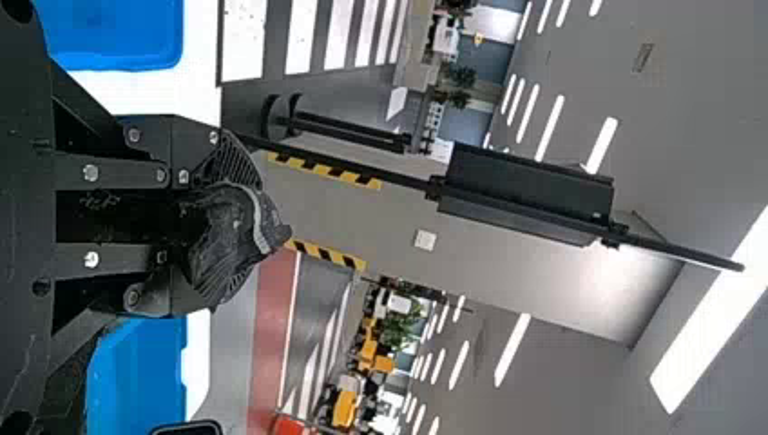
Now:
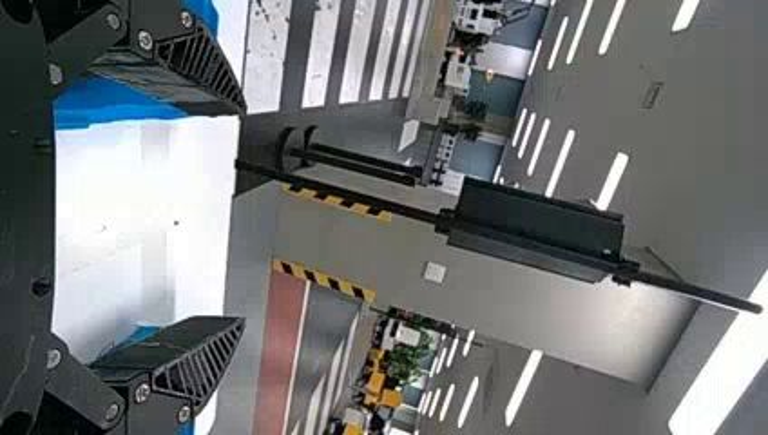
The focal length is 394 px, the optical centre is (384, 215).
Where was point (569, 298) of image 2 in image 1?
[557, 262]
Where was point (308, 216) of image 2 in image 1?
[297, 186]
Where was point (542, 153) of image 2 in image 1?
[531, 119]
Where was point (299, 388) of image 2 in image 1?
[294, 357]
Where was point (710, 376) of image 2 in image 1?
[691, 333]
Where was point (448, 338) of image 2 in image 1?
[438, 305]
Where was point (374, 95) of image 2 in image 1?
[360, 60]
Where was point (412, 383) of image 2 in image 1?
[404, 349]
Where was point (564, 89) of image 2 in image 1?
[554, 54]
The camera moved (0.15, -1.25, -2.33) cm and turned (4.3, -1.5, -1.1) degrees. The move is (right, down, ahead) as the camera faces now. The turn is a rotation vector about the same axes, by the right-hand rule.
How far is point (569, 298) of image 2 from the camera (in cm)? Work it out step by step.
Same point in image 1: (557, 262)
Lens distortion: small
Without the rotation = (557, 262) rotated by (-4.3, 1.5, 1.1) degrees = (570, 297)
Disparity in x = 570 - 569 = 1 px, too small to triangulate
Depth by eye ≈ 245.6 cm
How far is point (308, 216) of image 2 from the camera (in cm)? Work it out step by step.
Same point in image 1: (297, 186)
Lens distortion: small
Without the rotation = (297, 186) rotated by (-4.3, 1.5, 1.1) degrees = (308, 214)
Disparity in y = 214 - 216 = -2 px, too small to triangulate
Depth by eye ≈ 267.5 cm
